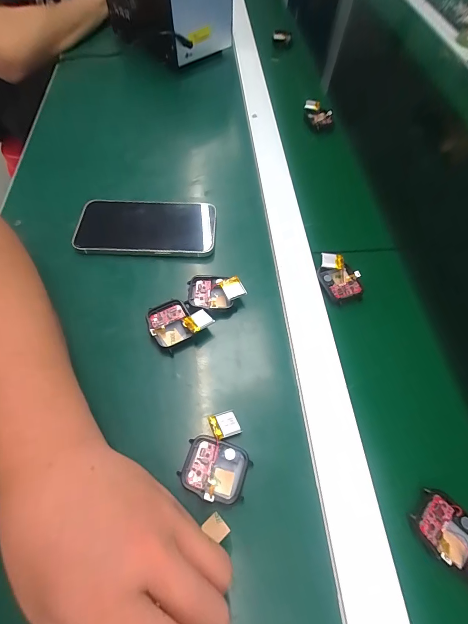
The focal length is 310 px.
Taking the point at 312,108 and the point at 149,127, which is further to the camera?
the point at 149,127

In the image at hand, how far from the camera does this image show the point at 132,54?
48.5 cm

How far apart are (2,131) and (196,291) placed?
1.014m

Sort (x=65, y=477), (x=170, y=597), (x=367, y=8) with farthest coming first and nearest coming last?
(x=367, y=8)
(x=65, y=477)
(x=170, y=597)

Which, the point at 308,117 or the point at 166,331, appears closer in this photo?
the point at 166,331

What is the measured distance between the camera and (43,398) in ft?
0.627

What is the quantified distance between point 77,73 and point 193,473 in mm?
669

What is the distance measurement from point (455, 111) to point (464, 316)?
0.656 m

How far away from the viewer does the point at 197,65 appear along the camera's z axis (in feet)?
1.657

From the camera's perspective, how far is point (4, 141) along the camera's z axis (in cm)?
91.5

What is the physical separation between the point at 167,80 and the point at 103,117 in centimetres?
20.3

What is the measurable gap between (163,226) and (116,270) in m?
0.068

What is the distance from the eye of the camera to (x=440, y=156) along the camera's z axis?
1.066m

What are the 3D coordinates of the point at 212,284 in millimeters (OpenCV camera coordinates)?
(-21, -26, 294)

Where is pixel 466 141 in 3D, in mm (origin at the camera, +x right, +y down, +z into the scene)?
(756, -553, 993)

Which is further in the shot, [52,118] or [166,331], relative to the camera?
[52,118]

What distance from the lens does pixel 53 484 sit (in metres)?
0.164

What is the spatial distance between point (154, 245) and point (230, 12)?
0.456 metres

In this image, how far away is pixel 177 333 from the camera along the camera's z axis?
0.275 m

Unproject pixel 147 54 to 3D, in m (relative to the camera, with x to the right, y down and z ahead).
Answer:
(-0.138, -0.411, 0.487)

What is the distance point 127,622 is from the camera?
0.127 meters

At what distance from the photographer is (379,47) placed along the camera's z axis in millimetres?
1259

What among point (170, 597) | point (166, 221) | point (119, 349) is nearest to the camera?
point (170, 597)
